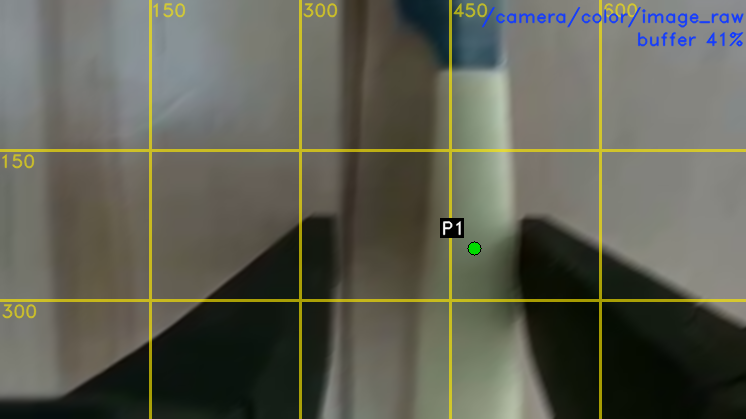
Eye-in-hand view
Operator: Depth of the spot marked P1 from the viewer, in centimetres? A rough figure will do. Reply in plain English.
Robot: I'd estimate 11 cm.
